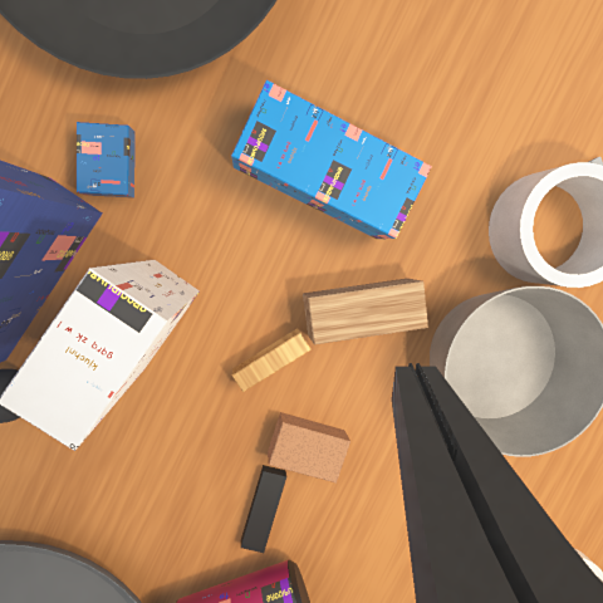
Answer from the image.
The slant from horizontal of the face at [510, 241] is 90°.
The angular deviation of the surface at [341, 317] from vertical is 90°.
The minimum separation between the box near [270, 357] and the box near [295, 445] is 0.04 meters.
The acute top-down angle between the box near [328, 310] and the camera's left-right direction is 8°.
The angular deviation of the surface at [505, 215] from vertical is 0°.
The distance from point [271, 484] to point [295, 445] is 0.05 meters.
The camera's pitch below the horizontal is 81°.
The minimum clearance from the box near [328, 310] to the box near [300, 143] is 0.04 meters.
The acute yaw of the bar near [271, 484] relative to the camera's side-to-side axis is 74°.
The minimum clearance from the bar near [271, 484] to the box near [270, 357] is 0.08 meters.
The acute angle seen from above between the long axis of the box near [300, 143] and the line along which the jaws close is 26°.
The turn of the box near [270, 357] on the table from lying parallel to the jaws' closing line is 31°.
